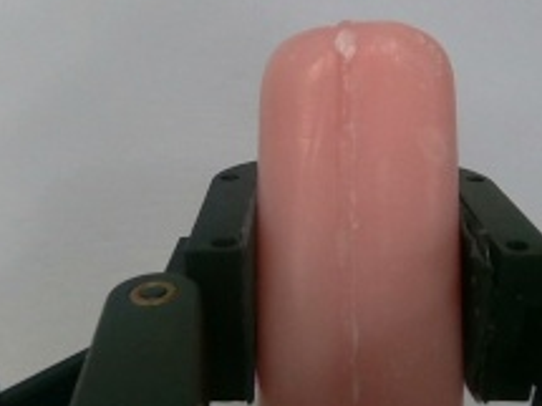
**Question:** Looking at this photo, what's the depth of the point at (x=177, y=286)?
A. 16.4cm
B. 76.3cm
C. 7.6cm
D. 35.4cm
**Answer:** C

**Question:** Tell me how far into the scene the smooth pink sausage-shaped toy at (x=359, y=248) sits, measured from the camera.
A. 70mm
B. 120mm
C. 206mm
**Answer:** A

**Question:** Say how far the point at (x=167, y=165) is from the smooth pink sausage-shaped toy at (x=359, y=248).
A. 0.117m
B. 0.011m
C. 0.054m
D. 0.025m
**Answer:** A

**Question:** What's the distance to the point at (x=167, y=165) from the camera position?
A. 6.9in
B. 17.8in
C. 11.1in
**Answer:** A

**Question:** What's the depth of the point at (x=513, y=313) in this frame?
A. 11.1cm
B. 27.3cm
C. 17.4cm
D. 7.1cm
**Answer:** D

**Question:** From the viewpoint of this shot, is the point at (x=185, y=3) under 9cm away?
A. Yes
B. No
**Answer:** B

